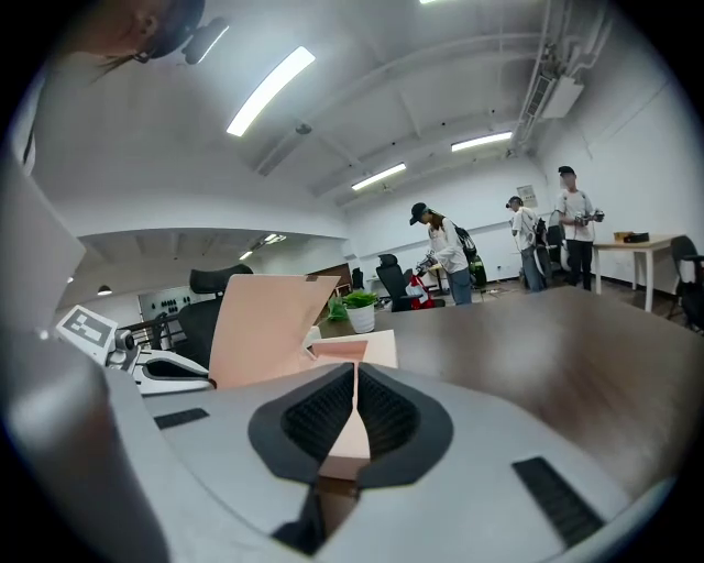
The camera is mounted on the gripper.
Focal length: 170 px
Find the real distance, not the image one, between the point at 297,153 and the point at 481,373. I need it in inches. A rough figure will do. 150 in
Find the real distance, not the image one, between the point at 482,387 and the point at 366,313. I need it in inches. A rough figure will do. 16 in
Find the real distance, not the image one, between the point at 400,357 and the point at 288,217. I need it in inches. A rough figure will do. 143 in
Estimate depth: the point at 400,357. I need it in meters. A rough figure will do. 0.36 m
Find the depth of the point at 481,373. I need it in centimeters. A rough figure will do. 23 cm
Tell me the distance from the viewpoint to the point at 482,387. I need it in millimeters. 201 mm
